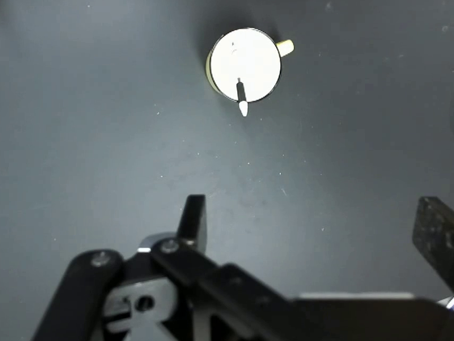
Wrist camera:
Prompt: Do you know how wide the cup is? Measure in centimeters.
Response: Approx. 9.4 centimeters

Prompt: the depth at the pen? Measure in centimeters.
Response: Approx. 50.0 centimeters

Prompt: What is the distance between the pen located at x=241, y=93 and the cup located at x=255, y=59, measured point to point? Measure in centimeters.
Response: Approx. 4.8 centimeters

